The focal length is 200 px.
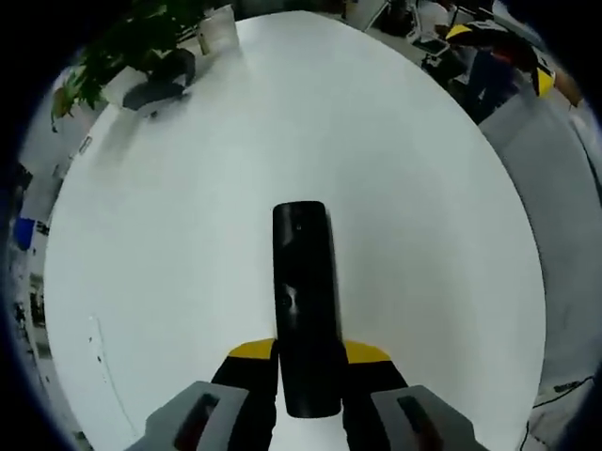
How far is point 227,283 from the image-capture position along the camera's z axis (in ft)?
0.477

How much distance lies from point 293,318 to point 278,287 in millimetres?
21

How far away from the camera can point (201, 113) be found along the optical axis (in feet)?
0.683

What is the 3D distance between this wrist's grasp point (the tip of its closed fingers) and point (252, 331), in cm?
4.7

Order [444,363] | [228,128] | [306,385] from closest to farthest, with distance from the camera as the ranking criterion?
[306,385], [444,363], [228,128]

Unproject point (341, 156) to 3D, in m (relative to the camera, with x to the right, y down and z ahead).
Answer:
(0.028, -0.080, 0.175)

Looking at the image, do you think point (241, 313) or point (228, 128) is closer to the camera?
point (241, 313)

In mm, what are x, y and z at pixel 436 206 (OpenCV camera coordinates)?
(118, -33, 159)

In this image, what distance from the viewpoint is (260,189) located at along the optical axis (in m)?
0.167

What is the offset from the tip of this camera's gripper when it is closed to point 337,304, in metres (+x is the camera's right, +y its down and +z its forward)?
(0.021, -0.004, 0.015)

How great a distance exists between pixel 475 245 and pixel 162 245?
30.9 cm

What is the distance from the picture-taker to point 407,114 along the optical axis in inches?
7.70

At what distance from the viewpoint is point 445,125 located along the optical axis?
19.2 cm

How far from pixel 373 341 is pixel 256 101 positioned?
29.3 centimetres

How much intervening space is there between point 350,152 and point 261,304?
6.16 inches

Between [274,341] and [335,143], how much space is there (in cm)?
17.9

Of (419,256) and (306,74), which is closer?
(419,256)

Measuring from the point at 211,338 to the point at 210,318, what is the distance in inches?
0.66

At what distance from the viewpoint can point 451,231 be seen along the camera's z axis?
0.152m

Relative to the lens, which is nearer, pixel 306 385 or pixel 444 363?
pixel 306 385

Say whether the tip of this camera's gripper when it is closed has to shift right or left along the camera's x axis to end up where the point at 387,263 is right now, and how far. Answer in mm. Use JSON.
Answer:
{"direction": "right", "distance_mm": 61}

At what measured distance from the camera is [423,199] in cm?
16.1

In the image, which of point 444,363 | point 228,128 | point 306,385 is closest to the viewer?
point 306,385

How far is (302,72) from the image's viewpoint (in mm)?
227

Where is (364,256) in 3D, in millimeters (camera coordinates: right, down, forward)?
(40, 12, 149)

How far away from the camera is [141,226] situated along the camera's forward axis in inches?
6.38

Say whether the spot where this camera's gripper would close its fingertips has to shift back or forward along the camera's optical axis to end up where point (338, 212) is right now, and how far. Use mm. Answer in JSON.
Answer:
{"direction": "forward", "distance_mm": 35}
